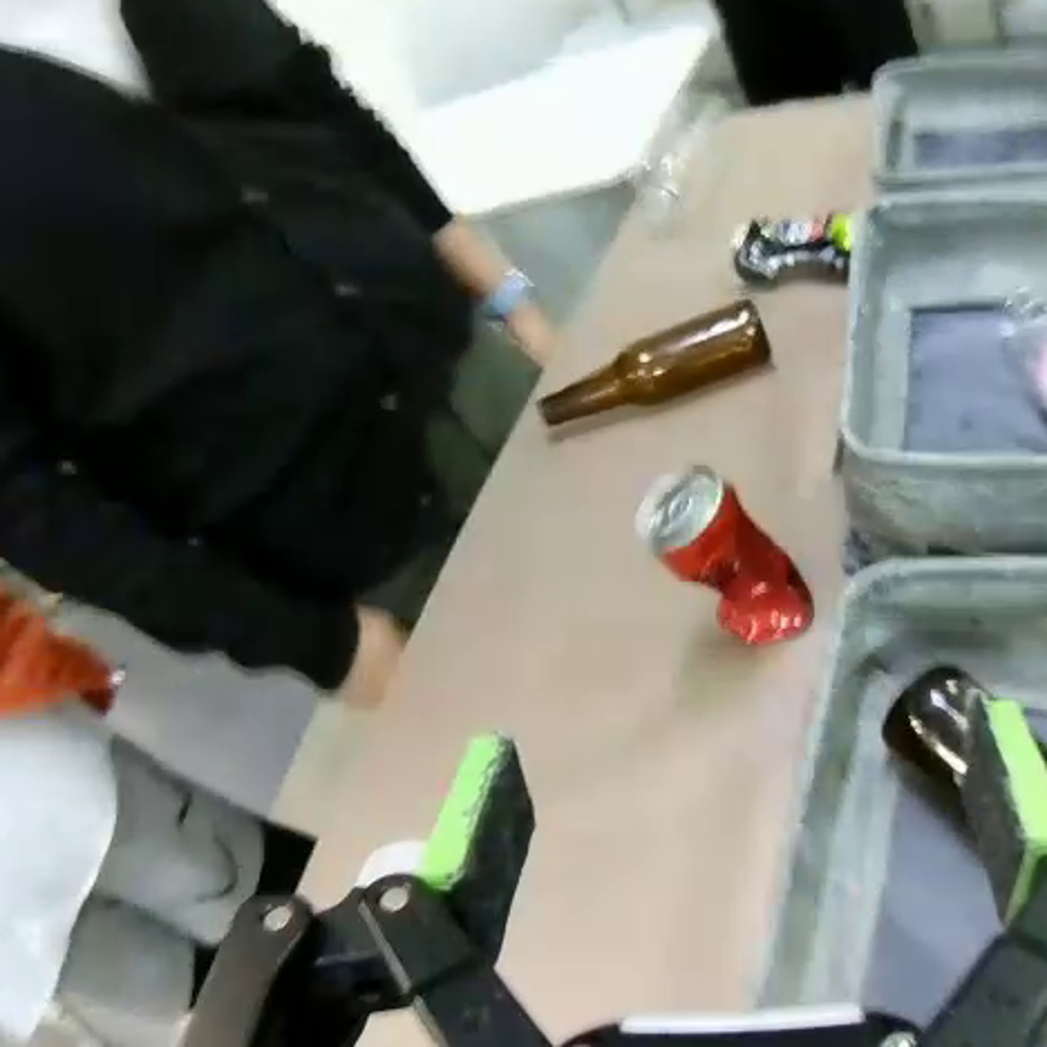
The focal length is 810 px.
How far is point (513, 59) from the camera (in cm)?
208.9
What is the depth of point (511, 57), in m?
2.079
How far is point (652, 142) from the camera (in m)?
1.062
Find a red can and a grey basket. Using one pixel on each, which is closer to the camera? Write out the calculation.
Red can: pixel (692, 520), depth ≈ 40.0 cm
Grey basket: pixel (936, 251), depth ≈ 57.8 cm
Comparison: 40.0 < 57.8
Closer: red can
